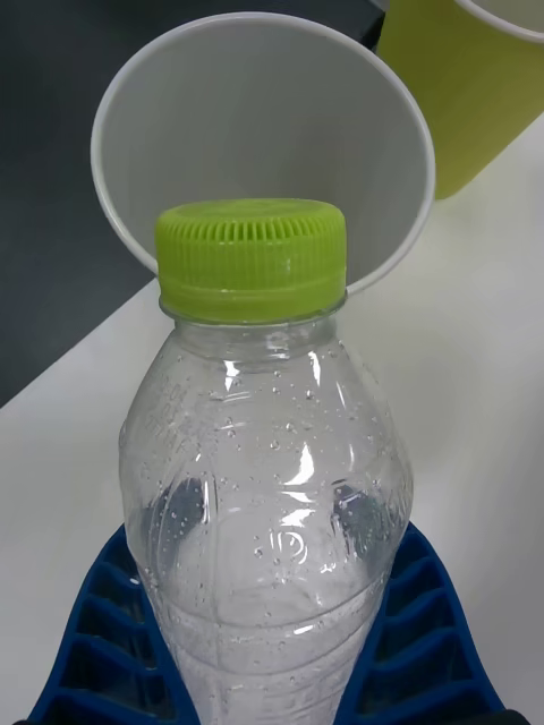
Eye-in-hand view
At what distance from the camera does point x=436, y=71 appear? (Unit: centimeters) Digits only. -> 37
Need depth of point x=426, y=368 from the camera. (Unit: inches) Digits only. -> 19
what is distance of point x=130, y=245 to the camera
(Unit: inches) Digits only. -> 10
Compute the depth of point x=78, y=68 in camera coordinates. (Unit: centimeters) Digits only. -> 55
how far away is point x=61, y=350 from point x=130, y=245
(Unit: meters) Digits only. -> 0.26
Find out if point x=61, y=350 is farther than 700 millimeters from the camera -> No.
